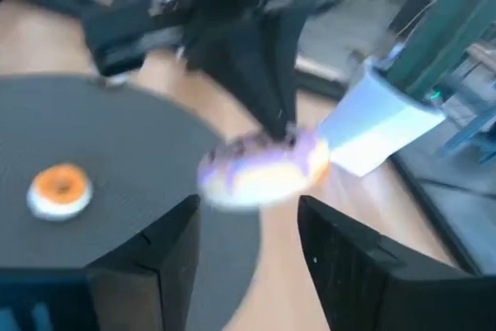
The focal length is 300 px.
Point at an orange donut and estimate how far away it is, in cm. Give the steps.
Position in the image: (62, 182)
Edges: (40, 195), (85, 173)
Apparent size = sqrt((85 - 40)^2 + (195 - 173)^2) = 50 px
True size: about 4.1 cm
Depth = focal length * true size / apparent size = 300 * 4.1 / 50 = 24.6 cm
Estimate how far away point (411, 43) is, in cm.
41.9
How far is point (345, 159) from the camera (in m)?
0.49
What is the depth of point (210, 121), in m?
0.45
